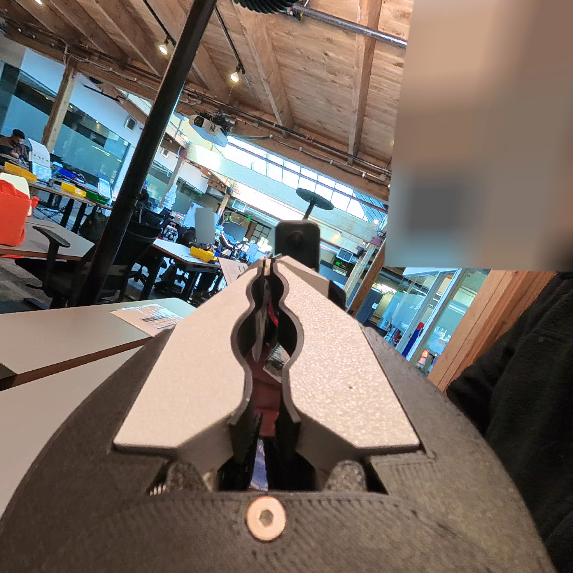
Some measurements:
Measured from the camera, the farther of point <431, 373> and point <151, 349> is point <431, 373>.
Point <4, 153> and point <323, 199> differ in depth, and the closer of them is point <323, 199>.
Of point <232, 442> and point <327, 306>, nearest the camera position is point <232, 442>.
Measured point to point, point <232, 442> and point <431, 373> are 108.6 centimeters apart.
